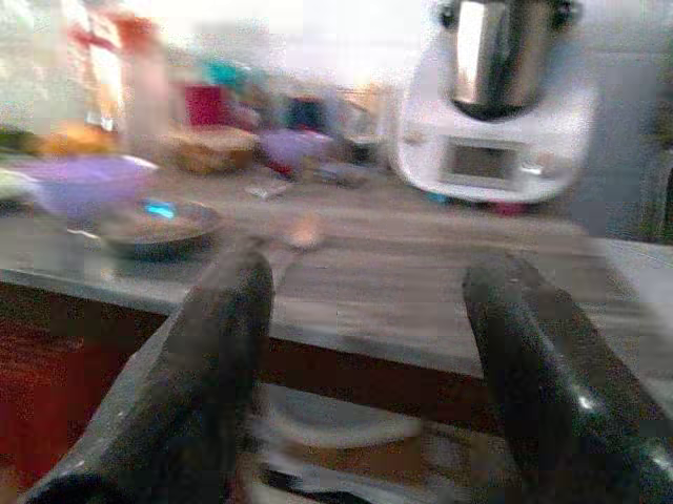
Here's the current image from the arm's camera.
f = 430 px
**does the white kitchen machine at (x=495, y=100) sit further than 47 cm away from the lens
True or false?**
true

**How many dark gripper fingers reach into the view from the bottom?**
Two

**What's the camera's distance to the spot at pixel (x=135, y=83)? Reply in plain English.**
Looking through the camera, the spot at pixel (x=135, y=83) is about 65.8 cm away.

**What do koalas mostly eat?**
Eucalyptus leaves

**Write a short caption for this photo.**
Blurry view of a cluttered kitchen counter

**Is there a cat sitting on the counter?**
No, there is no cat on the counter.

